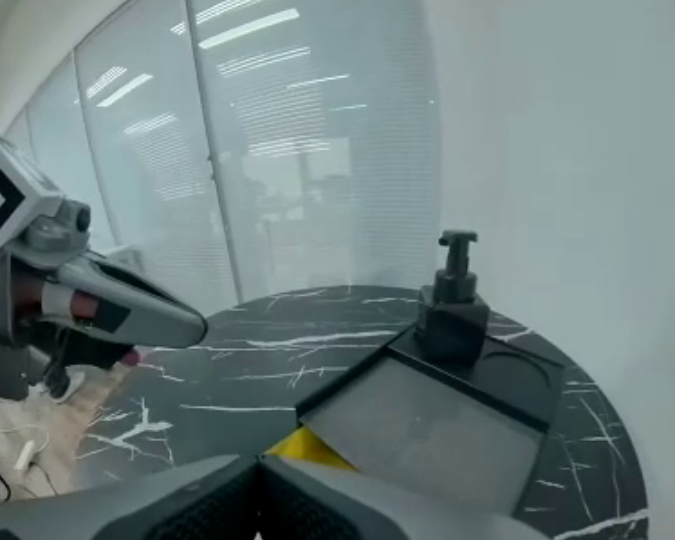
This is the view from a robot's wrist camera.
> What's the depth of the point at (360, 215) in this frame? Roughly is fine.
1.33 meters, roughly.
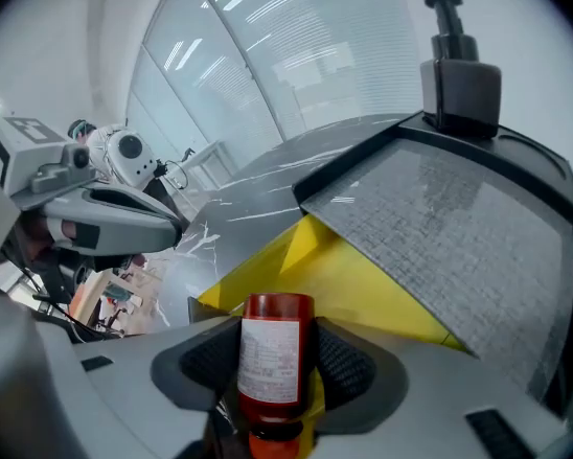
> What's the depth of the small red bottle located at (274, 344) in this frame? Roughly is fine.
0.07 meters, roughly.
